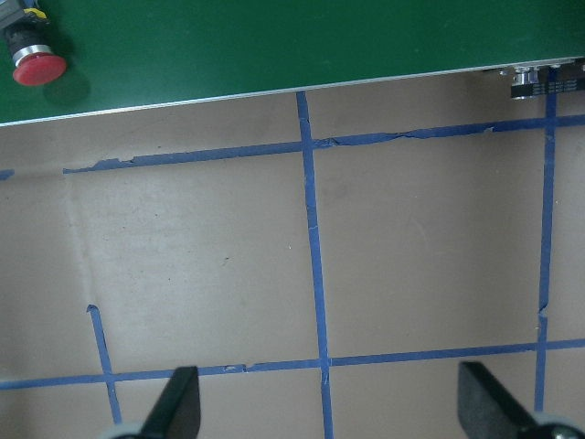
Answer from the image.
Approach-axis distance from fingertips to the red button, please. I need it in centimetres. 18.6
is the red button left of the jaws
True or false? True.
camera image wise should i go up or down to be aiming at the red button up
